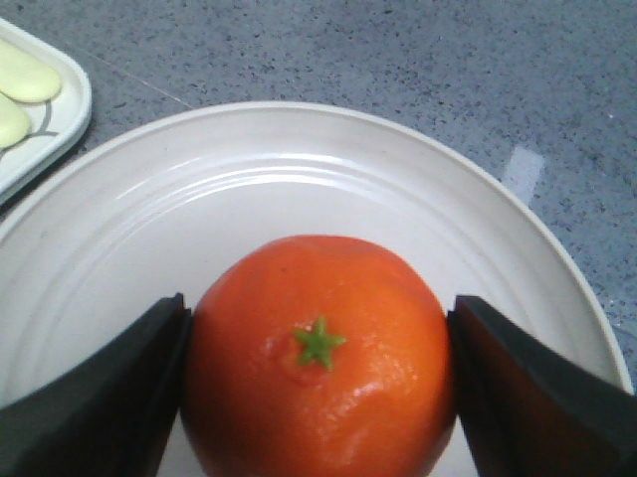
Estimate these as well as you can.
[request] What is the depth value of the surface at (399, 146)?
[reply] Approximately 19 centimetres.
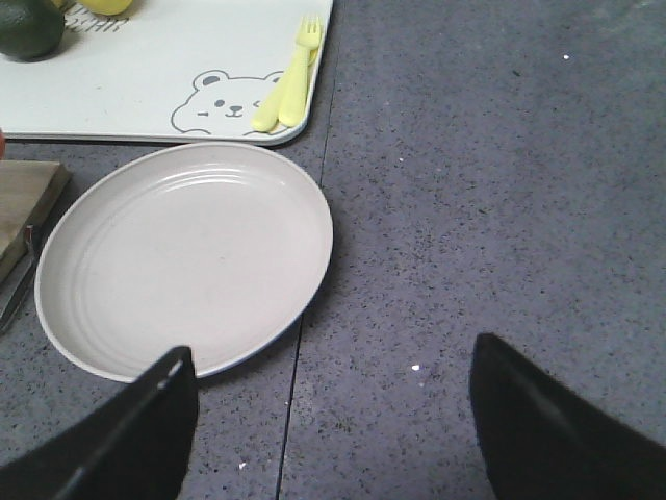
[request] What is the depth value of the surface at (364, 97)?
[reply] Approximately 47 centimetres.
